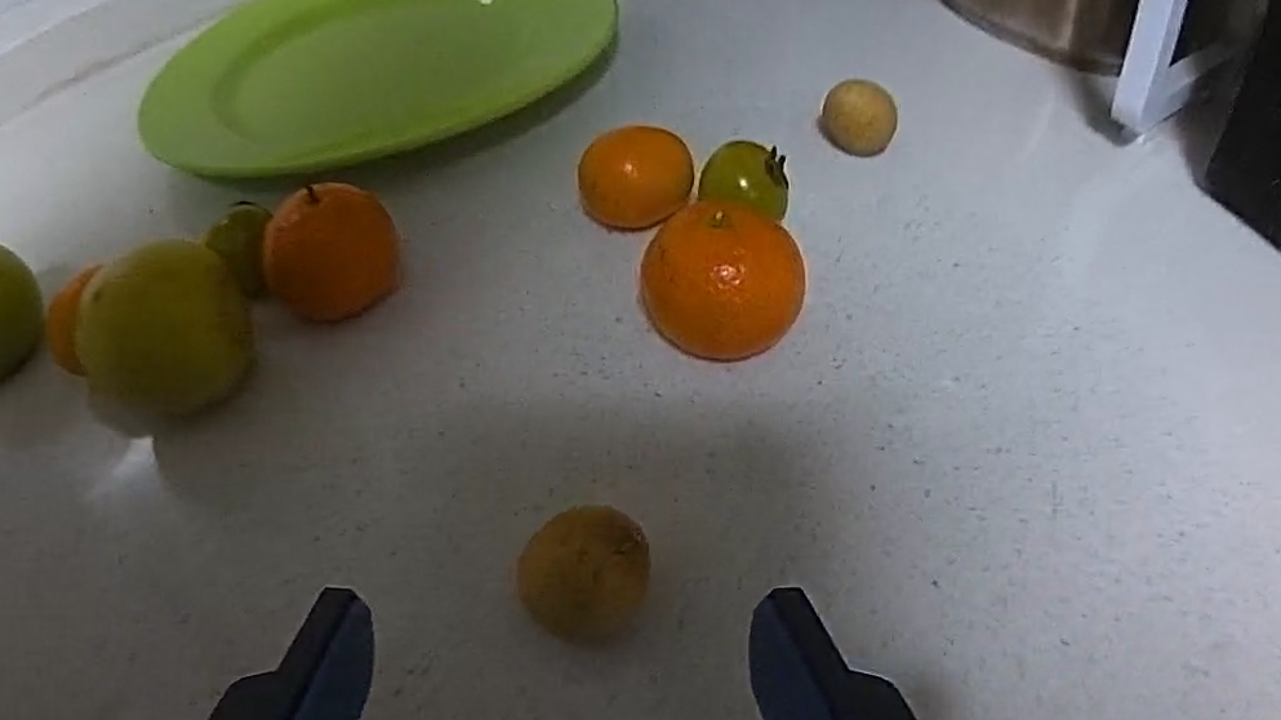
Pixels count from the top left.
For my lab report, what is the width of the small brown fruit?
approx. 2.6cm
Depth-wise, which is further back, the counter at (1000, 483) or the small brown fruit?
the counter
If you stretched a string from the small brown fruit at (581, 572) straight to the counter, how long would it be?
approx. 10.9cm
